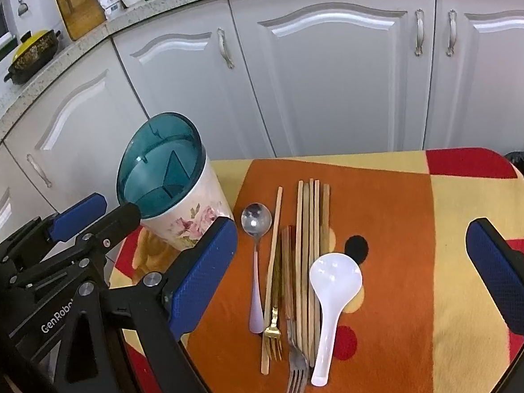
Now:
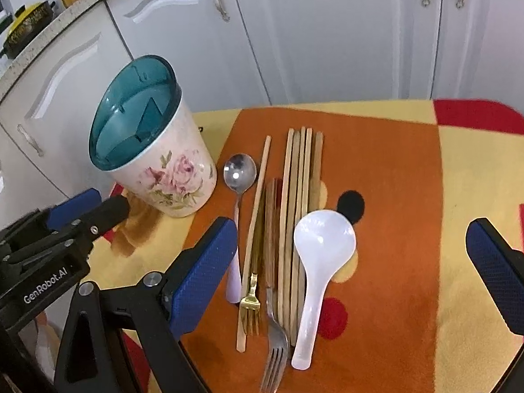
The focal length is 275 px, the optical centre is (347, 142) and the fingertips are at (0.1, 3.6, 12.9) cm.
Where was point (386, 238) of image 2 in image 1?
[388, 275]
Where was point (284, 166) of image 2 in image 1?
[297, 214]
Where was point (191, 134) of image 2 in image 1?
[215, 187]
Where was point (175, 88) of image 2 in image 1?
[200, 148]
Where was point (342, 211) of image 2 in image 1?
[349, 253]
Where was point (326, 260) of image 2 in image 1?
[338, 294]
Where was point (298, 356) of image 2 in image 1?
[317, 375]
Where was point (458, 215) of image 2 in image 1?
[449, 254]
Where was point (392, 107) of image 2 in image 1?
[389, 159]
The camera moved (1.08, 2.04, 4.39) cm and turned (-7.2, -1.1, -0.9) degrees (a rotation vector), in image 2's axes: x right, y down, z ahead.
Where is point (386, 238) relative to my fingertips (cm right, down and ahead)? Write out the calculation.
Match in image 1: (388, 275)
Lens distortion: too large to triangulate
Depth ≈ 23.4 cm
Right of the camera ≈ 3.5 cm
Down from the camera ≈ 8.5 cm
Offset = (right, down, depth) - fingertips = (3.5, 8.5, 23.4) - (0.1, 3.6, 12.9) = (3.4, 4.9, 10.5) cm
Between the fingers? no
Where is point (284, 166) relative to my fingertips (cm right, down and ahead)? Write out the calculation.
Match in image 1: (297, 214)
Lens distortion: too large to triangulate
Depth ≈ 28.7 cm
Right of the camera = (x - centre x) · depth / focal length = (284 - 347) · 28.7 / 275 = -6.6 cm
Down from the camera = (y - centre y) · depth / focal length = (166 - 142) · 28.7 / 275 = 2.5 cm
Offset = (right, down, depth) - fingertips = (-6.6, 2.5, 28.7) - (0.1, 3.6, 12.9) = (-6.7, -1.1, 15.8) cm
Between the fingers? no
